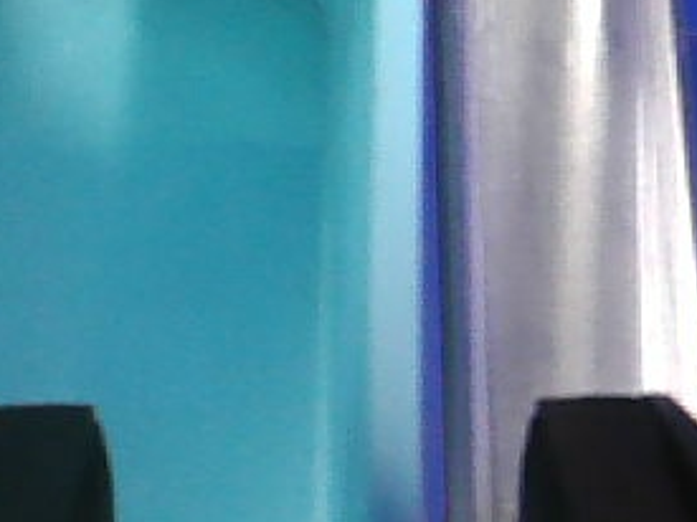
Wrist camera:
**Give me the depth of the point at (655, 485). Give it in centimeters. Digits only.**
10.1

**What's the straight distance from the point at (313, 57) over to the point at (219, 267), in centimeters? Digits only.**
5.2

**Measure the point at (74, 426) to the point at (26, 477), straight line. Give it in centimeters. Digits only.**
0.8

